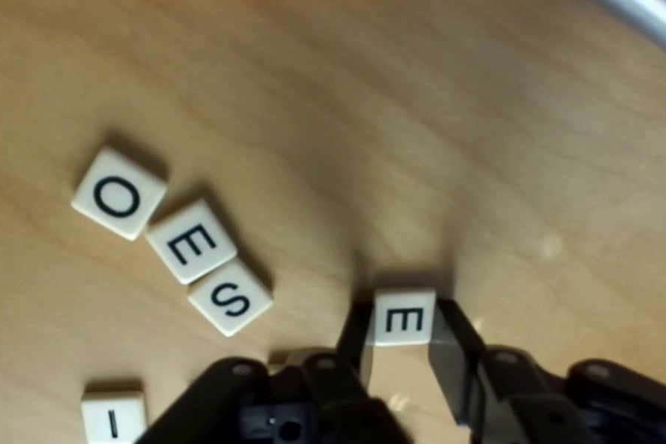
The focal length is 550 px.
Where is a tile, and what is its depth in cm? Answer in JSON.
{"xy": [119, 194], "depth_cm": 14.0}
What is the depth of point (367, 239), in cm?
15.7
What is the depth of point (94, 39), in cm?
12.8
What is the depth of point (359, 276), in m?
0.161
